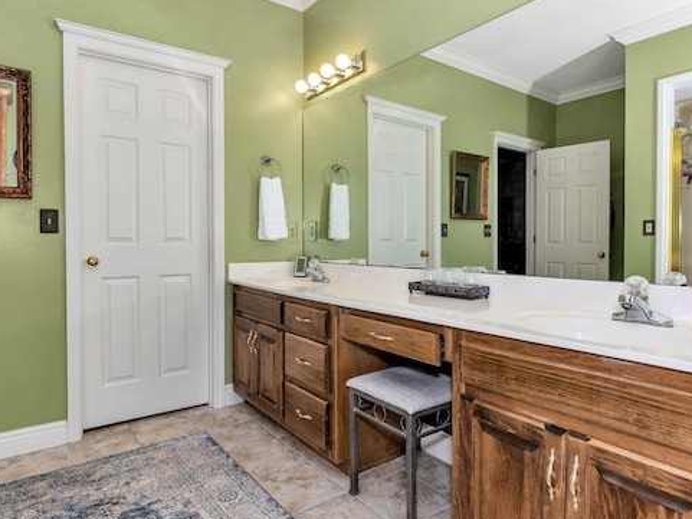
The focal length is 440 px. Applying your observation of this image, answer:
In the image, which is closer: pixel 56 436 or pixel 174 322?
pixel 56 436

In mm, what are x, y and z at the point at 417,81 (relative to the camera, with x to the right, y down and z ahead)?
(363, -906, 2261)

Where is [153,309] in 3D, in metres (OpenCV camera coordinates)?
(-1.13, 0.29, 2.58)

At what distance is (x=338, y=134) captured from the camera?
9.17 feet

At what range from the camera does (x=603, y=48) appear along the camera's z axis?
156 cm

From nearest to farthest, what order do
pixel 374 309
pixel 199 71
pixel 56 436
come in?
pixel 374 309 < pixel 56 436 < pixel 199 71

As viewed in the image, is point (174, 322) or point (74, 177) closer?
point (74, 177)

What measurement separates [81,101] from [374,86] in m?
1.58

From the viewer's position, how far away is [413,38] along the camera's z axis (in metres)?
2.28

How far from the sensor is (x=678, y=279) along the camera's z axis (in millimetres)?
1370

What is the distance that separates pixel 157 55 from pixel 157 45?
53 mm

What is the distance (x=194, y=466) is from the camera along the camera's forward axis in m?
2.03

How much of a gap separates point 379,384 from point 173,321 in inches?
59.9

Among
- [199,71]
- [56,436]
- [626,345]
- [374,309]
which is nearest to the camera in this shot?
[626,345]

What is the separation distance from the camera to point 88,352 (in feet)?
7.85

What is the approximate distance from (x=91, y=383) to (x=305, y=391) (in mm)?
1269

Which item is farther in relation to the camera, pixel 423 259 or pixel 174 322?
pixel 174 322

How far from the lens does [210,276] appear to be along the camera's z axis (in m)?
2.74

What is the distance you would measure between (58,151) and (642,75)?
2525 millimetres

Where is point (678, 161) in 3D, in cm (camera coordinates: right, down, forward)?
(102, -30, 138)

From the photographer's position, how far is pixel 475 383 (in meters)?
1.30

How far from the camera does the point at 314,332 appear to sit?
1.96 metres

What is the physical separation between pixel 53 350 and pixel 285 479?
1362 mm
